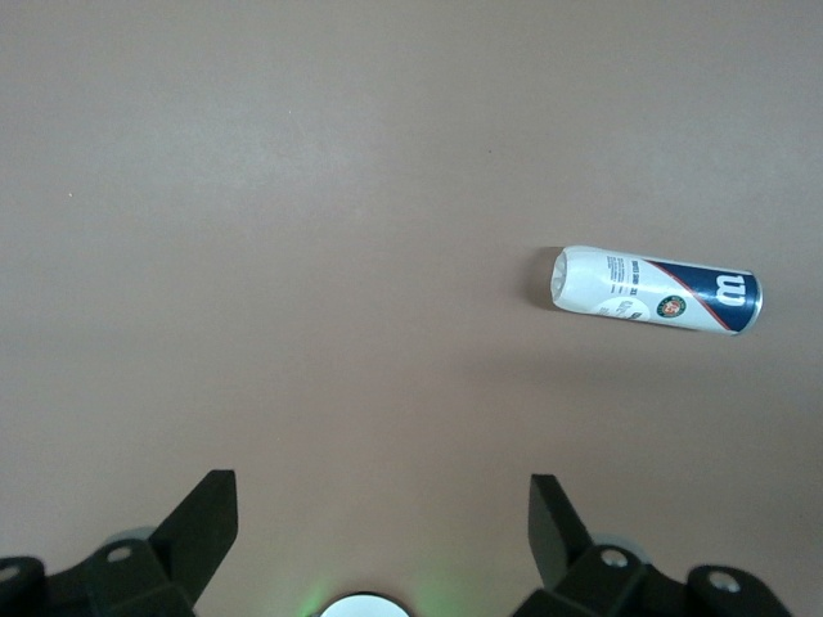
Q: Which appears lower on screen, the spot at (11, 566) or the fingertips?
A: The spot at (11, 566) is lower in the camera image.
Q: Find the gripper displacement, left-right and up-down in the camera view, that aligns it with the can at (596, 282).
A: That's 20.2 centimeters right and 6.4 centimeters up.
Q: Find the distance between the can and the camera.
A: 53.0 centimeters.
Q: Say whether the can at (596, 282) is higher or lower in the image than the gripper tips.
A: The can at (596, 282) is higher in the image.
